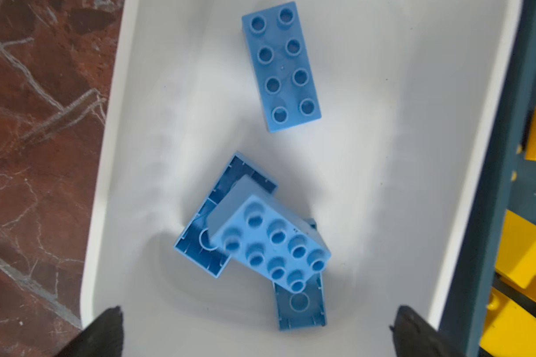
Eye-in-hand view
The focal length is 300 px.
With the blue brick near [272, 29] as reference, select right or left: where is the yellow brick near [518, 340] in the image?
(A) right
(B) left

(A) right

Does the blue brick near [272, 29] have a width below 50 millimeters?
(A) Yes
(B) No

(A) Yes

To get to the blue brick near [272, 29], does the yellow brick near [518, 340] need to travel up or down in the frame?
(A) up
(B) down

(A) up

